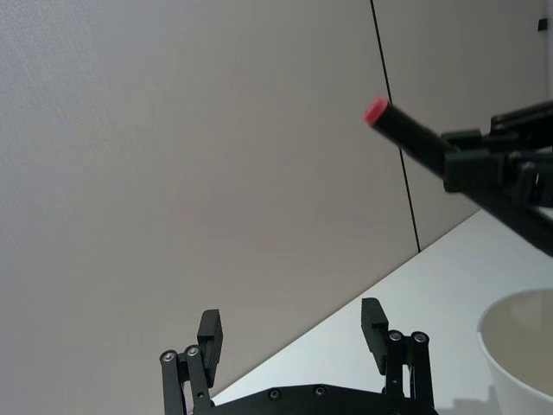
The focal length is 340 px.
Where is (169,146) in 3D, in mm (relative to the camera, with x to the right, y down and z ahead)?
(-101, -52, 319)

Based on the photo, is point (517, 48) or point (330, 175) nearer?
point (330, 175)

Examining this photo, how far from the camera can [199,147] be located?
33.3 centimetres

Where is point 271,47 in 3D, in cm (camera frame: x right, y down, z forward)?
(-0.7, -16.3, 35.7)

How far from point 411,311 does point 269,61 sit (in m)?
0.331

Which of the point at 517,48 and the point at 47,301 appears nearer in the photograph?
the point at 47,301

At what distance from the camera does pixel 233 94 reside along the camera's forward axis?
34.3 cm

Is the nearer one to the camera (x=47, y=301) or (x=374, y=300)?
(x=374, y=300)

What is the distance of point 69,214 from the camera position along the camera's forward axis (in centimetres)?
28.5

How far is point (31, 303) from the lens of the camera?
0.915 feet

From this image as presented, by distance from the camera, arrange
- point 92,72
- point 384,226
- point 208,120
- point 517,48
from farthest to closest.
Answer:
point 517,48 → point 384,226 → point 208,120 → point 92,72

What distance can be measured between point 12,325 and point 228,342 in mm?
197

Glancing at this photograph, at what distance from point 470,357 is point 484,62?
453 mm

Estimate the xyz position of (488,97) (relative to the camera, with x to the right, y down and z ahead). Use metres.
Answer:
(0.348, -0.174, 0.557)

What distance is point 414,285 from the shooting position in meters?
0.450

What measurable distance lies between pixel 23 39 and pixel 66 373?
27.7cm

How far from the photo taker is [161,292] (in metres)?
0.331

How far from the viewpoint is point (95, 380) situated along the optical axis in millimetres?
310

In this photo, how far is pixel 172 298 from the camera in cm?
33.7

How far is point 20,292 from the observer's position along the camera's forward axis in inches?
10.79

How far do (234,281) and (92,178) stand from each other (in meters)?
0.174

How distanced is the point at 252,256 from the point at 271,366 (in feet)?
0.429

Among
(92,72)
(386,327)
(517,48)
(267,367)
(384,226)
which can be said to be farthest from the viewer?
(517,48)
